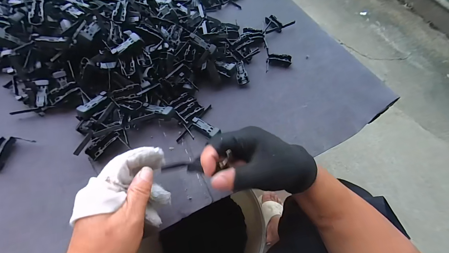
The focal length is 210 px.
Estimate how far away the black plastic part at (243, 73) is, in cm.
38.9
